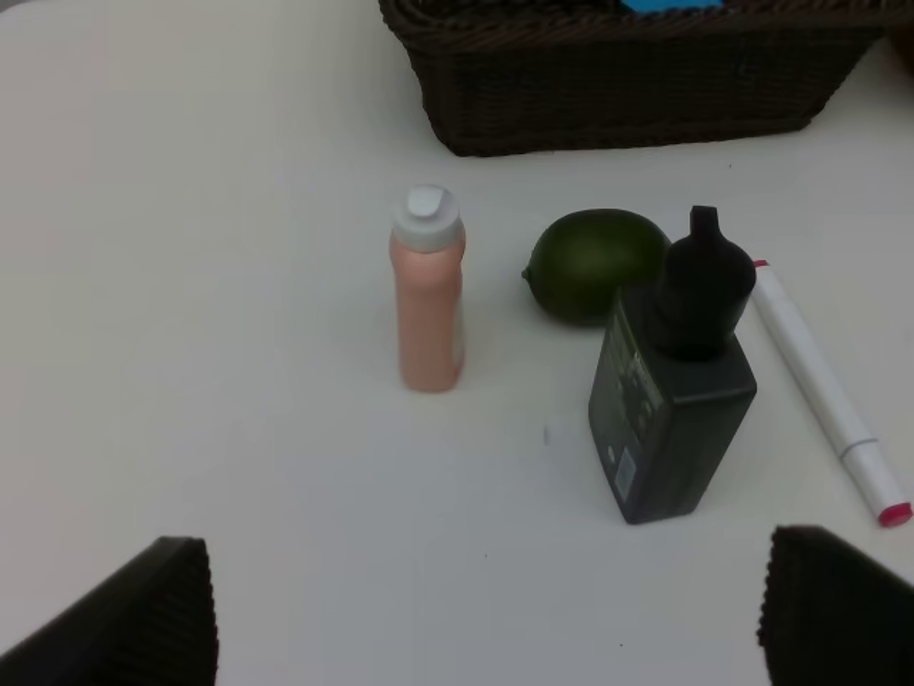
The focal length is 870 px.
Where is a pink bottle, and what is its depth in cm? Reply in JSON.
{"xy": [427, 293], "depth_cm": 37.3}
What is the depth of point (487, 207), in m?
0.518
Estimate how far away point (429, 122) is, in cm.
56.5
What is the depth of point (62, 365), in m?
0.444
